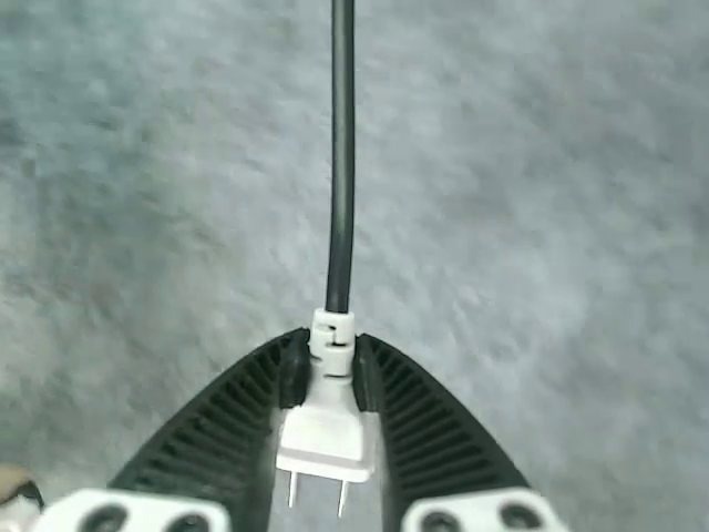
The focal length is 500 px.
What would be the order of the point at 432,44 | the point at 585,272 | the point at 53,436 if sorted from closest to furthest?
the point at 432,44
the point at 585,272
the point at 53,436

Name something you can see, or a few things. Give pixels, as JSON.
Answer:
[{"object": "white two-prong plug", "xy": [325, 427]}]

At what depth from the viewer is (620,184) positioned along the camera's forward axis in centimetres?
19.4

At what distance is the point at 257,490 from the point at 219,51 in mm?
155

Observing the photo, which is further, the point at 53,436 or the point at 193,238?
the point at 53,436

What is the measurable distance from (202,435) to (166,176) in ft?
0.446

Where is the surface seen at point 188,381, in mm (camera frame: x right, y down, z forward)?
(-74, 55, 232)

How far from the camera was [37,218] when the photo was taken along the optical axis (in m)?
0.208

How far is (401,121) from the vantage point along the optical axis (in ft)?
0.620

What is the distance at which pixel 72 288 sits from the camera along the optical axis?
0.715ft

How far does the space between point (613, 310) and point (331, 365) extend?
0.483ft

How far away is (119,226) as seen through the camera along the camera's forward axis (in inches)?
8.20

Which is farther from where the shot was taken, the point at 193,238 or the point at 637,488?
the point at 637,488

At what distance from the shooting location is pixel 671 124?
18.6 centimetres

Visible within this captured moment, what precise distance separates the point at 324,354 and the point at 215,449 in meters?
0.041

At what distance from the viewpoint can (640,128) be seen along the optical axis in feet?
0.612

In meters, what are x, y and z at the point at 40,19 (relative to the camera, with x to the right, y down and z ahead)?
(-0.112, -0.088, 0.182)

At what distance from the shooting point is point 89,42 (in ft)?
0.603
